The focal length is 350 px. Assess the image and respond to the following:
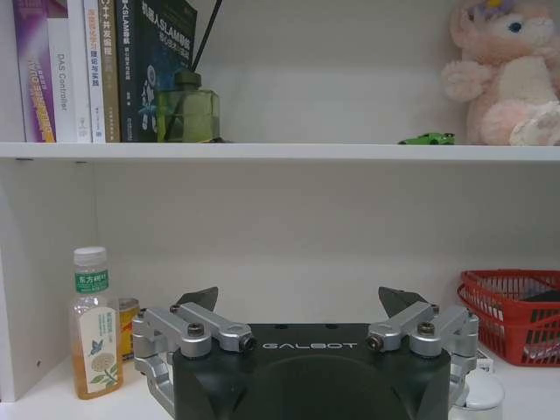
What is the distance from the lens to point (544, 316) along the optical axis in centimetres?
52.8

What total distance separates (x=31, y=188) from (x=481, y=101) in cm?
71.7

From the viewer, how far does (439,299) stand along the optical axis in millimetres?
709

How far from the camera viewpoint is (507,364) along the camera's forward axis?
1.848 ft

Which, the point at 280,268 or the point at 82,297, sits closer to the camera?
the point at 82,297

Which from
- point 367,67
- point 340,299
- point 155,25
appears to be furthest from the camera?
point 340,299

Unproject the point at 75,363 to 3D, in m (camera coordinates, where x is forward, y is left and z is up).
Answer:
(0.466, 0.278, -0.202)

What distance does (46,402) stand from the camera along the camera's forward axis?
0.469 m

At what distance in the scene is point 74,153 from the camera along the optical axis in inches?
17.46

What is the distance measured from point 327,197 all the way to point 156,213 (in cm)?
33.8

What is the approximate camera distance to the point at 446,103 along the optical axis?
26.07 inches

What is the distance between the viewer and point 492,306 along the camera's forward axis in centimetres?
57.6

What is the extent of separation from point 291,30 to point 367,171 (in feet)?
0.993

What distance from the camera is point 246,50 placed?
64.4 cm

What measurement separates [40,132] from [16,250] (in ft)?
0.548

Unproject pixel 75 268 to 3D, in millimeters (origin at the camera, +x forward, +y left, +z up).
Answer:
(469, 279, -73)

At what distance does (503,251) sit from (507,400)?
32.4 centimetres

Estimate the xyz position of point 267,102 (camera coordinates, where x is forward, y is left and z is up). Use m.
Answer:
(0.656, 0.025, 0.213)

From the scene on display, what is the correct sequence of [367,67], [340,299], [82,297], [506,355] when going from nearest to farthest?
[82,297] < [506,355] < [367,67] < [340,299]

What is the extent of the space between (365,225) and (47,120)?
0.558 metres

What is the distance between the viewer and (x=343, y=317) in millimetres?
706

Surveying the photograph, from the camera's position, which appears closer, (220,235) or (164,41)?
(164,41)

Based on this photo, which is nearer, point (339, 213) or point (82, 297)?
point (82, 297)
